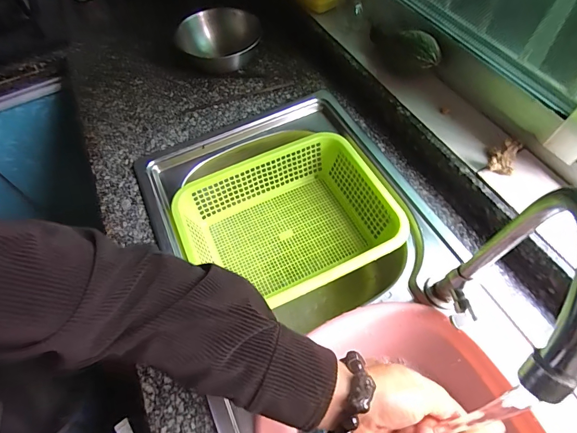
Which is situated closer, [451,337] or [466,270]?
[466,270]

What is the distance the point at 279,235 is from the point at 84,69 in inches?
24.06

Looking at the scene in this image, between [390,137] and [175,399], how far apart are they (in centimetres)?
52.4

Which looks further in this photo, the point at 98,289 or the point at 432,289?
the point at 432,289

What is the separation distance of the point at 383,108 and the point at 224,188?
0.323 m

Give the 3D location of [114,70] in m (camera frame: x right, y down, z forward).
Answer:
(-0.402, -0.339, 0.749)

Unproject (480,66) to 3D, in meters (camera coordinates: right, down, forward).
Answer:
(0.297, -0.235, 0.540)

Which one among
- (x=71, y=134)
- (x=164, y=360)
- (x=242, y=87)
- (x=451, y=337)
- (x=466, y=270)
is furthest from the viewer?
(x=71, y=134)

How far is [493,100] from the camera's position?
540 millimetres

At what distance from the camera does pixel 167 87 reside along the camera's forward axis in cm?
71.8

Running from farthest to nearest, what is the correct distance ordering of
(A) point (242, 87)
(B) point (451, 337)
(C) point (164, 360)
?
(A) point (242, 87)
(B) point (451, 337)
(C) point (164, 360)

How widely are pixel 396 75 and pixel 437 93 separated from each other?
0.085m

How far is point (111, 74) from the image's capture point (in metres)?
0.741

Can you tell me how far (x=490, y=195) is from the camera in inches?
20.15

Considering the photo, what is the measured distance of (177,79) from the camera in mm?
720

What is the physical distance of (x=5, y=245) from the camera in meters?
0.203

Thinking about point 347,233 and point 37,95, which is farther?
point 37,95

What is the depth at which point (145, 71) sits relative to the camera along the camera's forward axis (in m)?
0.764

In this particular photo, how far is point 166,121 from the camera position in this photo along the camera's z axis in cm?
66.7

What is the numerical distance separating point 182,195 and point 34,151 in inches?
26.53

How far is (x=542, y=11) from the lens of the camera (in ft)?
1.933

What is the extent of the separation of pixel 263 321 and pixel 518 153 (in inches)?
18.72

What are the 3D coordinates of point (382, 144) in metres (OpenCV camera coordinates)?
(0.168, -0.131, 0.623)
